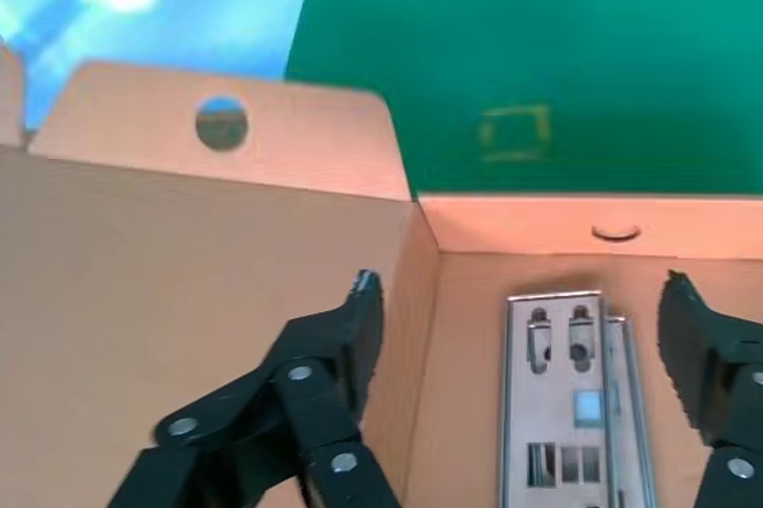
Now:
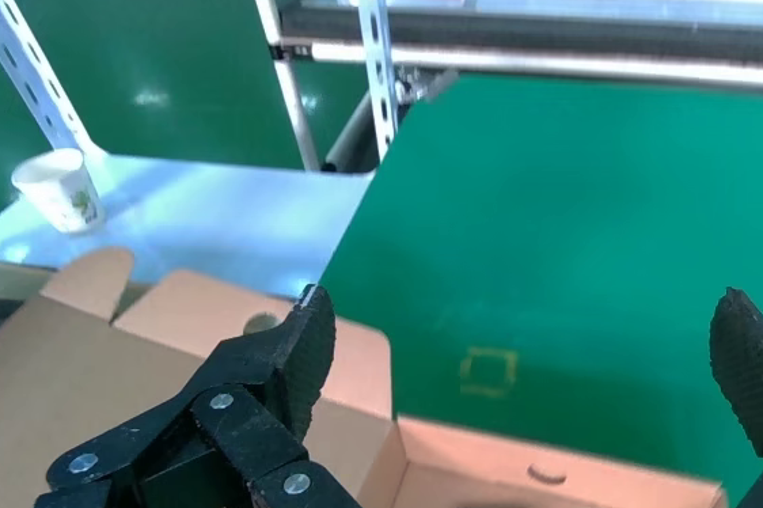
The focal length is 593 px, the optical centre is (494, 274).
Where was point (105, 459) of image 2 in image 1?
on the gripper
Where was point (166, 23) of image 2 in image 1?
out of view
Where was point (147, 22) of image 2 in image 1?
out of view
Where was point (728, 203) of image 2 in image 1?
out of view
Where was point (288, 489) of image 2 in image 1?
on the gripper
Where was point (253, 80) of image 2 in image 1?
out of view
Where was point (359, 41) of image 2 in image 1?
out of view
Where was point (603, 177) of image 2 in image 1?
out of view
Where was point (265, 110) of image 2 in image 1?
out of view
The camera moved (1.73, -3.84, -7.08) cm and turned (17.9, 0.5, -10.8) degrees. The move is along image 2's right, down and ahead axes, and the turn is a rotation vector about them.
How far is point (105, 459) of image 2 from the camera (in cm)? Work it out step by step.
Same point in image 1: it moves with the camera, so can't triangulate
Depth by eye ≈ 9.3 cm
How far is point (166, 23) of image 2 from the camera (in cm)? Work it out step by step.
Same point in image 1: out of view, so can't triangulate
Depth by eye ≈ 218.9 cm
